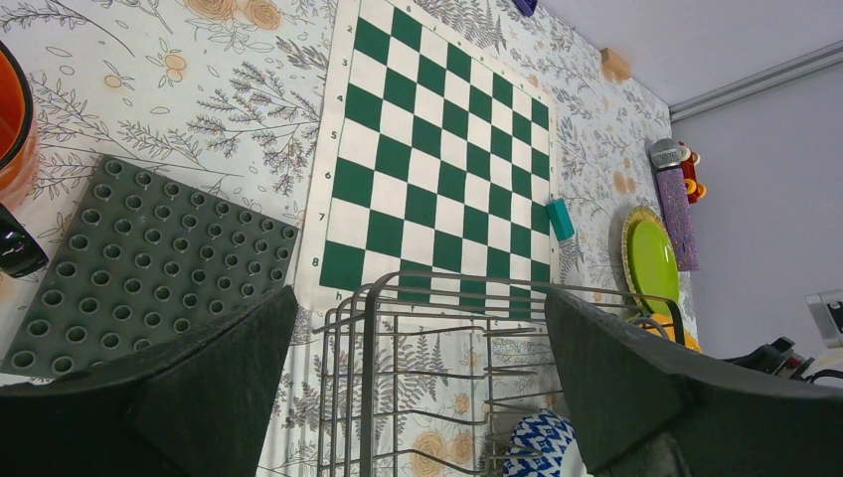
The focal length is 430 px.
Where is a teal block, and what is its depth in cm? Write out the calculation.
Position in the image: (557, 211)
Edges: (553, 202), (567, 238)
Span in the image = √((567 - 553)² + (238 - 202)²) = 39 px
True span ≈ 5.0 cm
Distance = focal length × true span / span in the image = 430 × 5.0 / 39 = 55.1 cm
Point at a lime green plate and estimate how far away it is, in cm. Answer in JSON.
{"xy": [654, 270], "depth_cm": 66.8}
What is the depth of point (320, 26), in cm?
37.6
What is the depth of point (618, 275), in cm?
63.2
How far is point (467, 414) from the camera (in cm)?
40.5
